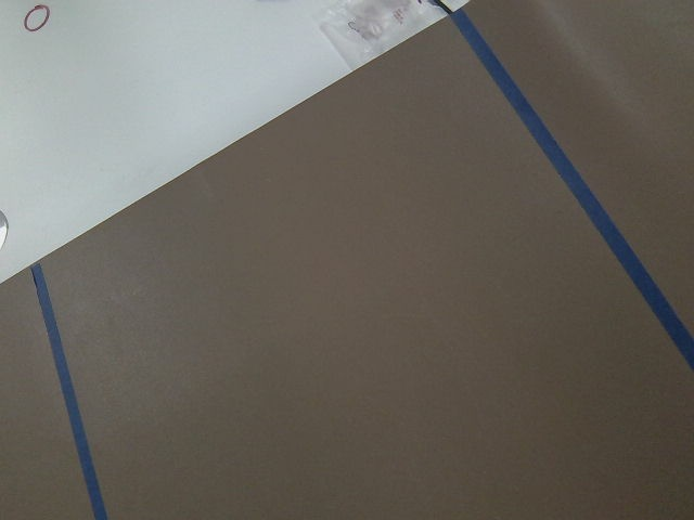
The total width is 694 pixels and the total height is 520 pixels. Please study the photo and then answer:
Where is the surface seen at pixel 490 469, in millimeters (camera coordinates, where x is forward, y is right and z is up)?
(306, 87, -127)

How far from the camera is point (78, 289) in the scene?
41.3cm

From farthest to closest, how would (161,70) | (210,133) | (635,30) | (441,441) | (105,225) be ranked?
(161,70) > (210,133) > (105,225) > (635,30) > (441,441)

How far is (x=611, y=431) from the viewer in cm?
29.3

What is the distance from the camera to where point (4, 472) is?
0.40 meters

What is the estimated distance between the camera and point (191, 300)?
38.4cm

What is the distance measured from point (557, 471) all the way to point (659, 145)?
0.21 metres

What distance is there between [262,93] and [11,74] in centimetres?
35.6

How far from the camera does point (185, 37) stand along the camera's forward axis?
0.57 metres

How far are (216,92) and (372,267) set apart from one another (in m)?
0.31

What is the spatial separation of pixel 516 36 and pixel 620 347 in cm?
22.4

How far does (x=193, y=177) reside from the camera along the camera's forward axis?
1.331ft

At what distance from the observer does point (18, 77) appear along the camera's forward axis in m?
0.62

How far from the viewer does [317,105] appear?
39.0 centimetres

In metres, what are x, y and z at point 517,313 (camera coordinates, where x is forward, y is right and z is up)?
(0.320, 0.109, -0.033)

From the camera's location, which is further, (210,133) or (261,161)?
(210,133)

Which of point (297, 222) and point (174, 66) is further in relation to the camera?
point (174, 66)

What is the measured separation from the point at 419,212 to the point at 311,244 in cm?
8.1

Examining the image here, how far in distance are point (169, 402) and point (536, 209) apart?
0.29 m

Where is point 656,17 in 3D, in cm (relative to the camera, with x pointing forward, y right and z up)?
(33.6, 20.8, 16.4)

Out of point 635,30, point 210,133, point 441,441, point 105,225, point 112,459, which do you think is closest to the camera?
point 441,441

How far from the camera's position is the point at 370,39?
501mm

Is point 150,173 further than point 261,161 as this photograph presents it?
Yes
